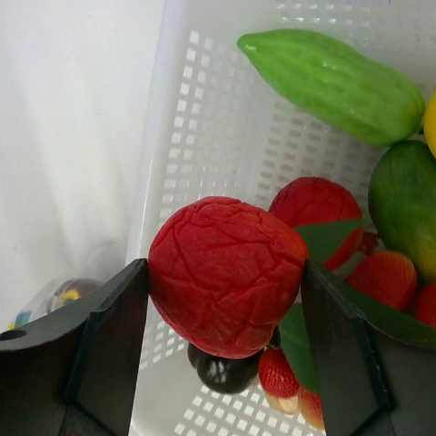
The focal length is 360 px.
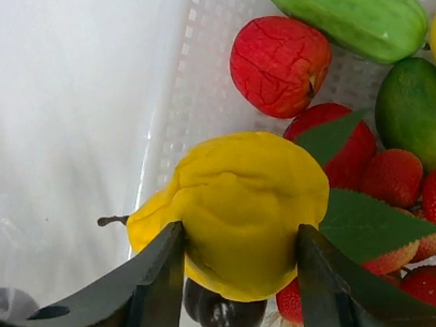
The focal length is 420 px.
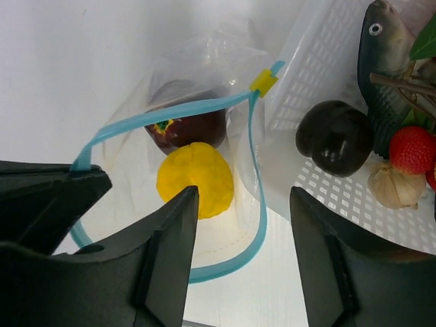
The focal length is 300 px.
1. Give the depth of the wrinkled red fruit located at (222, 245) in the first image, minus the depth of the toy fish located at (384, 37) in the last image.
-4.0 in
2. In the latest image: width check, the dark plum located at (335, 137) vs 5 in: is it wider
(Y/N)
N
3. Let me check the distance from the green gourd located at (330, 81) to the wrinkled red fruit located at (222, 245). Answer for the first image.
Roughly 6.0 in
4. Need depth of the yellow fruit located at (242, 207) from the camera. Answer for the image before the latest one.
Roughly 5.5 in
